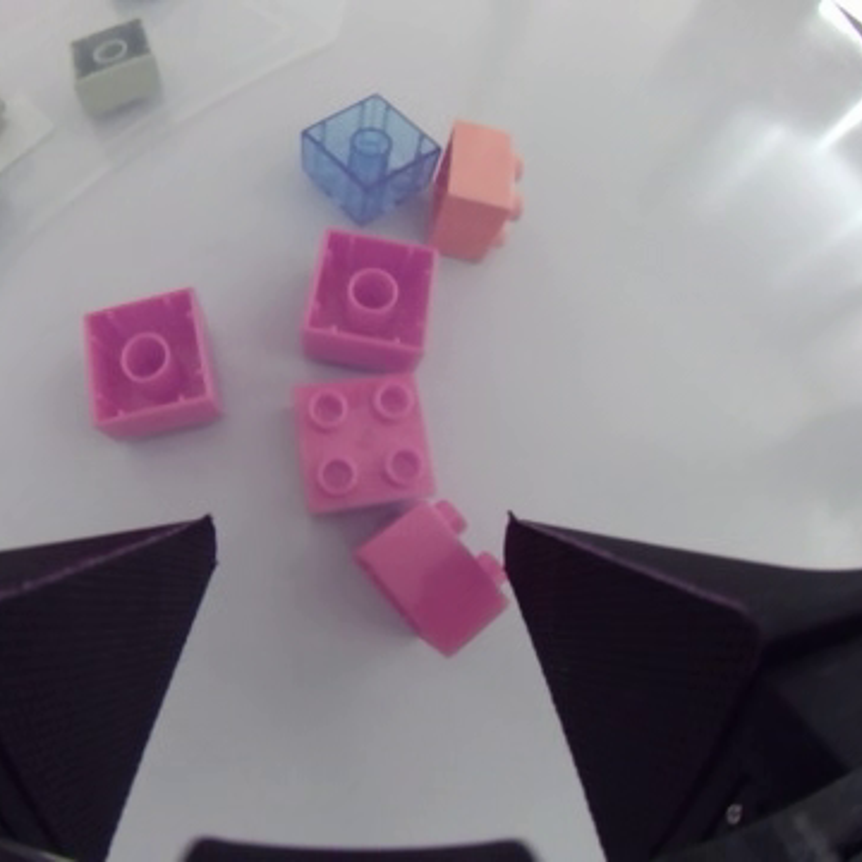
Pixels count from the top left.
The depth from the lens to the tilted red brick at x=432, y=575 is 4.4 inches.
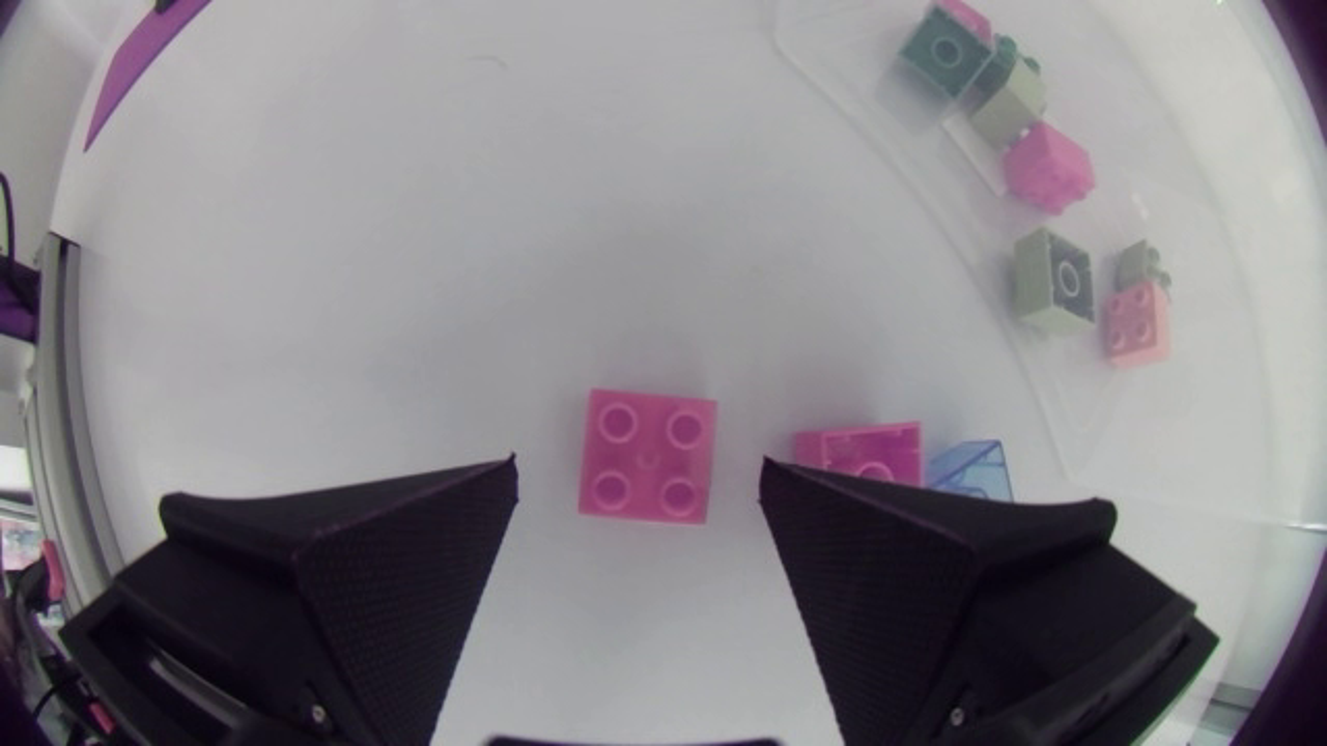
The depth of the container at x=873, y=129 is 5.9 inches.
